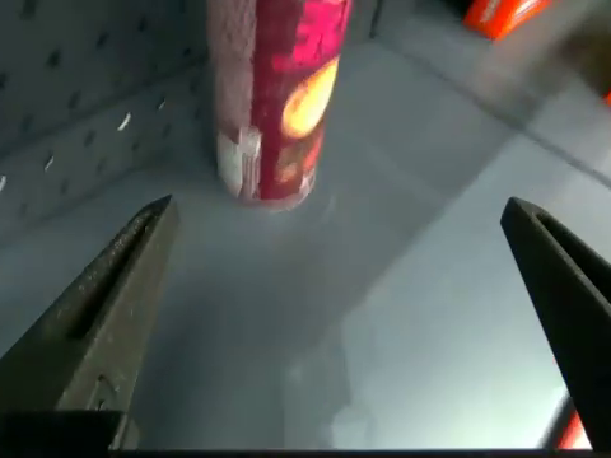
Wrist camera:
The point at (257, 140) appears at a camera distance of 22.0 cm.
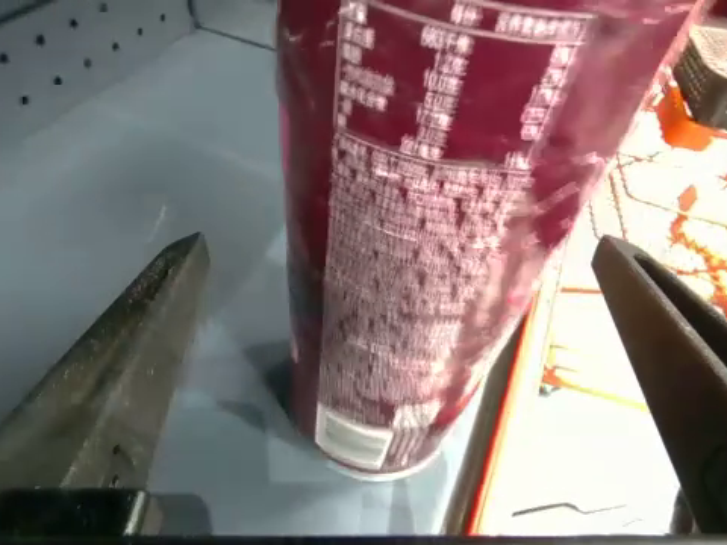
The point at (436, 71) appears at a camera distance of 6.8 cm.
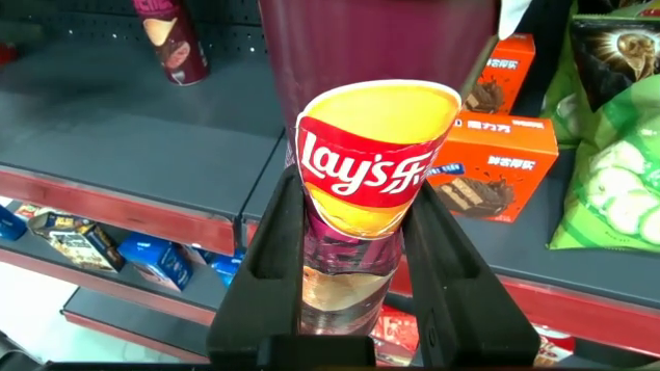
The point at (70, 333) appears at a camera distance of 109.6 cm.
